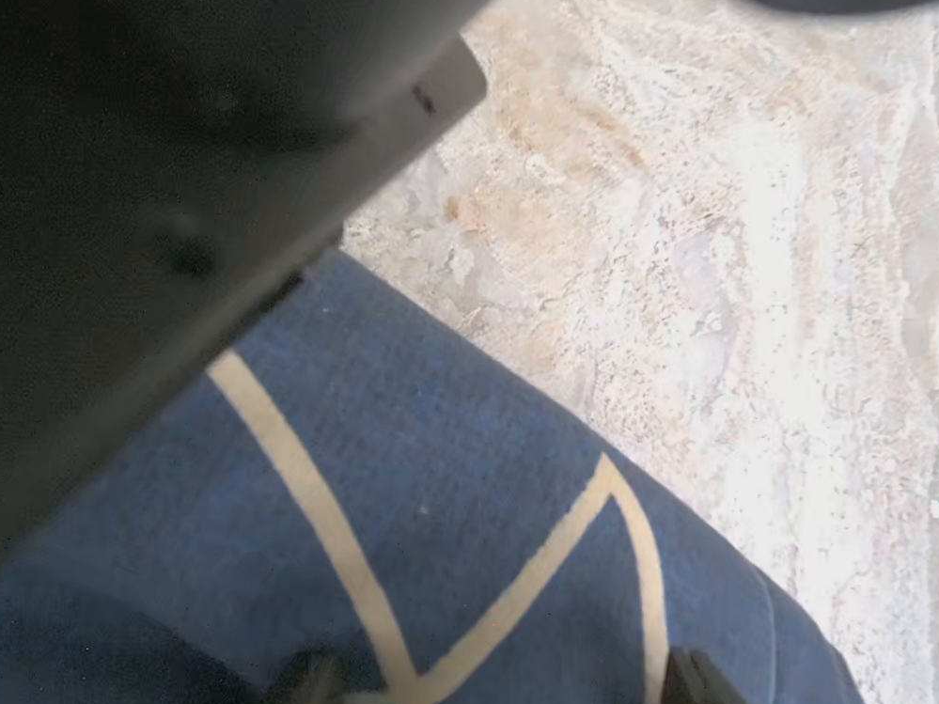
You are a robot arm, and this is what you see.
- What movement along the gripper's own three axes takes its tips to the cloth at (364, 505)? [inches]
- 0.9 inches left, 0.8 inches up and 0.3 inches forward from the fingertips.
